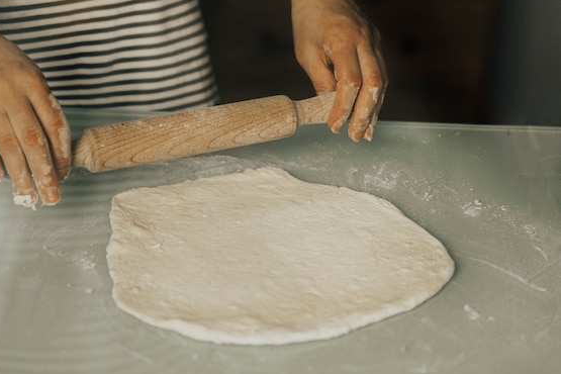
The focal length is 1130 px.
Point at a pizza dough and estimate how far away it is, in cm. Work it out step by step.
Position in the image: (268, 259)
Edges: (107, 253), (453, 265)
Span in the image = sqrt((453 - 107)**2 + (265 - 253)**2) = 346 px
Real span ~ 33.6 cm
Depth = focal length * real span / span in the image = 1130 * 33.6 / 346 = 109.7 cm
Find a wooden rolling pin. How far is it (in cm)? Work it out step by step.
Position in the image: (196, 131)
Edges: (75, 154), (332, 105)
Span in the image = sqrt((332 - 75)**2 + (154 - 105)**2) = 262 px
Real span ~ 27.3 cm
Depth = focal length * real span / span in the image = 1130 * 27.3 / 262 = 117.7 cm
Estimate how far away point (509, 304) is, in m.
1.049
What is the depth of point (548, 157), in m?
1.304
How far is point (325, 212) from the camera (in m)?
1.175
